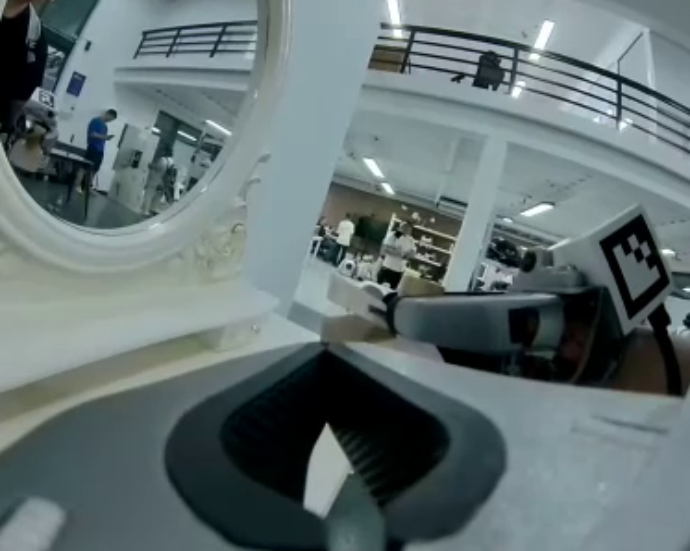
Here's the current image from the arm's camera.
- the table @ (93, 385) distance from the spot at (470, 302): 0.46 m
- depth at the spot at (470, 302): 0.16 m
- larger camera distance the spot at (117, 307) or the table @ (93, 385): the spot at (117, 307)
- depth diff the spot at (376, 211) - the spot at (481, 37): 2.78 m
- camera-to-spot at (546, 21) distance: 2.68 m
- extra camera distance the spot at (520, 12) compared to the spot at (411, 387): 2.61 m
